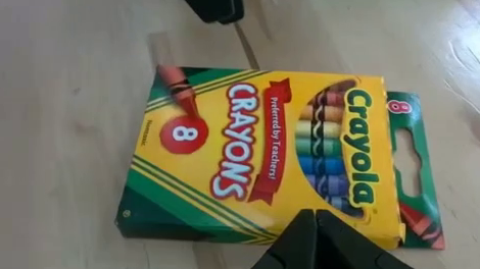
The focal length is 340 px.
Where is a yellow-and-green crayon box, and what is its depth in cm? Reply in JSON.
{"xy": [264, 146], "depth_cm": 12.4}
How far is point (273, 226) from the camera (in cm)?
11.1
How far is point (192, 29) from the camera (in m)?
0.168
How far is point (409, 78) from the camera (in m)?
0.156
